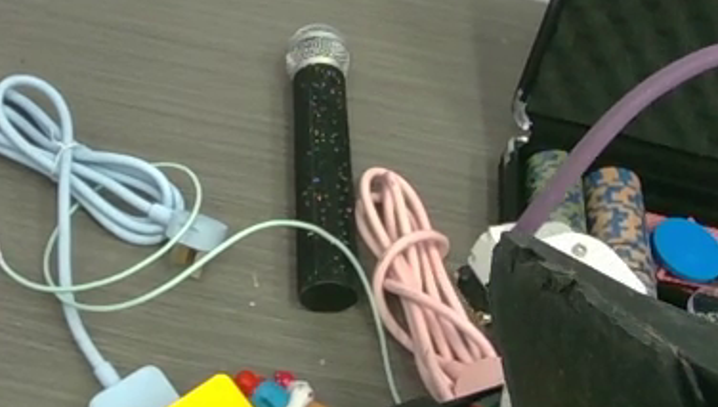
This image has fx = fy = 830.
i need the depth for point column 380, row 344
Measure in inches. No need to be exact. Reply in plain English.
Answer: The camera is separated from point column 380, row 344 by 20 inches.
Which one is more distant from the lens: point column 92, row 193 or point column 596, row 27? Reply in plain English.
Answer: Between point column 92, row 193 and point column 596, row 27, the greater distance from the camera belongs to point column 596, row 27.
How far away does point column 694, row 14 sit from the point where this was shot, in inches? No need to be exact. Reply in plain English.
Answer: The distance between the lens and point column 694, row 14 is 23 inches.
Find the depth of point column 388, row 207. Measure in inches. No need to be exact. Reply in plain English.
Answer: The camera is separated from point column 388, row 207 by 22 inches.
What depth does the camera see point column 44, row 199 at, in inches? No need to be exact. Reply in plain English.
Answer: The distance from the camera to point column 44, row 199 is 21 inches.
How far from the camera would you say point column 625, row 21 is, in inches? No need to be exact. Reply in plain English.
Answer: Looking through the camera, point column 625, row 21 is about 23 inches away.
